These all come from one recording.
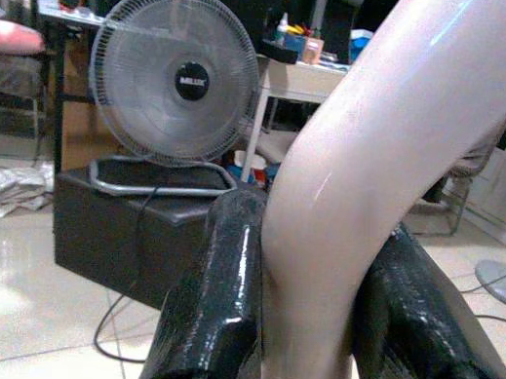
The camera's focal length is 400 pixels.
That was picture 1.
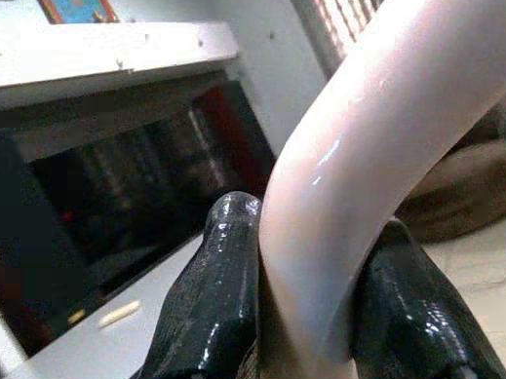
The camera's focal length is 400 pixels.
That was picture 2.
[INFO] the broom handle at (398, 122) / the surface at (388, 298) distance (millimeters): 27
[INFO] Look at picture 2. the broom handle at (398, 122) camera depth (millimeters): 60
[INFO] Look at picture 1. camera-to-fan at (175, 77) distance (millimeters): 929
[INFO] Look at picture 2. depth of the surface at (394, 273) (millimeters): 61
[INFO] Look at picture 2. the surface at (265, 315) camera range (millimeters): 70
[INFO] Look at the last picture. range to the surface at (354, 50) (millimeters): 68
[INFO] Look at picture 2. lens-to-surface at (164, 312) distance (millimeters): 62
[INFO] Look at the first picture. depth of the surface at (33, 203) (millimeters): 1297
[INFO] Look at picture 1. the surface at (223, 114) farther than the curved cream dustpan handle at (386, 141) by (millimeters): 956
